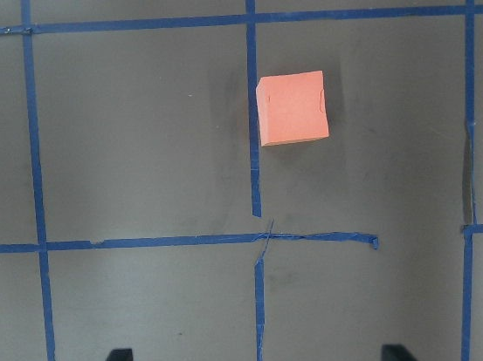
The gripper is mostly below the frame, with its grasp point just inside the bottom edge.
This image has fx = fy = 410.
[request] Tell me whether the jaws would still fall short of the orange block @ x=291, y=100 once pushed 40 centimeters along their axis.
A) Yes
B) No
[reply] B
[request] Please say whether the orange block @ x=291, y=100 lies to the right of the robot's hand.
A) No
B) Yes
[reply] B
